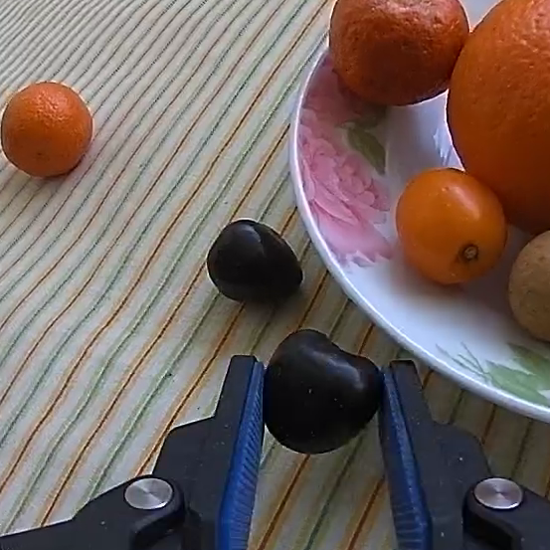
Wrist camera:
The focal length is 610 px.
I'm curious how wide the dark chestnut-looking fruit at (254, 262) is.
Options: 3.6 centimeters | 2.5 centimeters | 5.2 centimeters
2.5 centimeters
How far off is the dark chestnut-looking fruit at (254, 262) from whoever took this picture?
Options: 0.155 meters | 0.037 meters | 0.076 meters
0.155 meters
